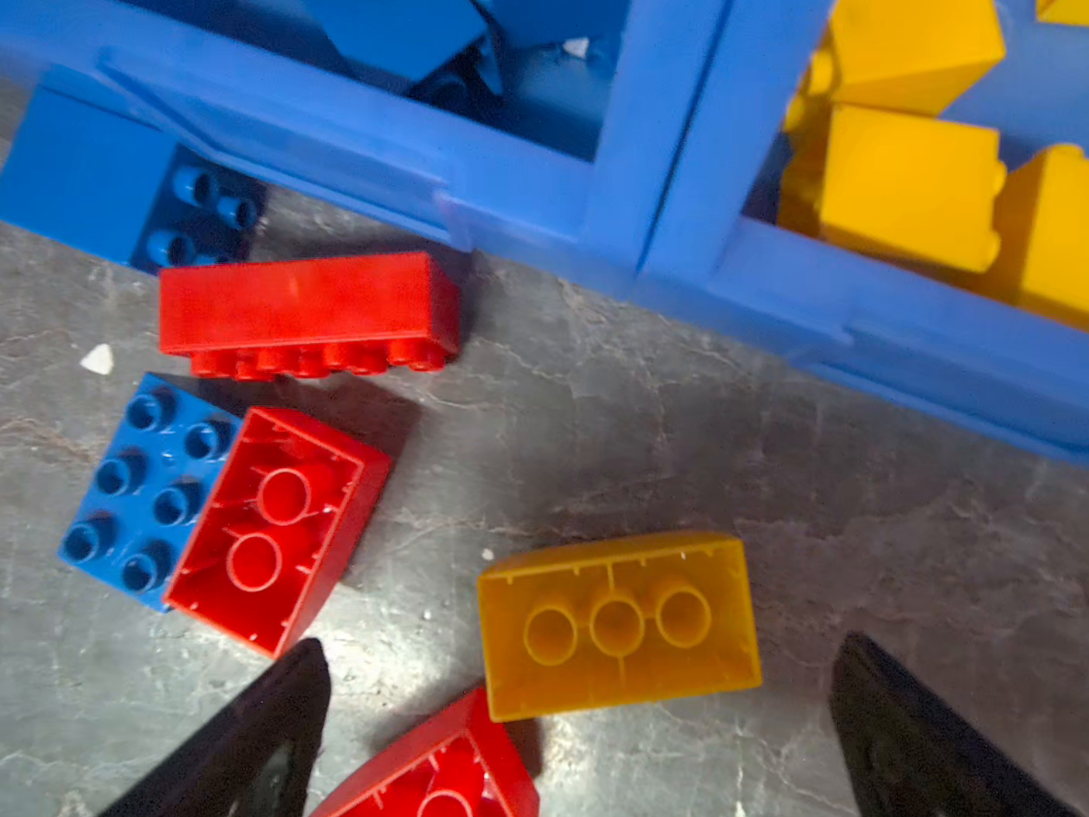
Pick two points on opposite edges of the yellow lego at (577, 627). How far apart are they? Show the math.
Real span ≈ 6.5 cm
Edge pixels: (482, 640), (751, 604)
Span in pixels = √((751 - 482)² + (640 - 604)²) = 271 px
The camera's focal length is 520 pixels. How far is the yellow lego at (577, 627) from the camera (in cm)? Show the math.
Depth = focal length · real span / span in pixels = 520 · 6.5 / 271 = 12.5 cm
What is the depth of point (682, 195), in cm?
8.6
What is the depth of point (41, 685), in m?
0.15
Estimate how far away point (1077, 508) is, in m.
0.15
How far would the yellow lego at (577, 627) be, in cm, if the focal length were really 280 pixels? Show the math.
Depth = focal length · real span / span in pixels = 280 · 6.5 / 271 = 6.7 cm
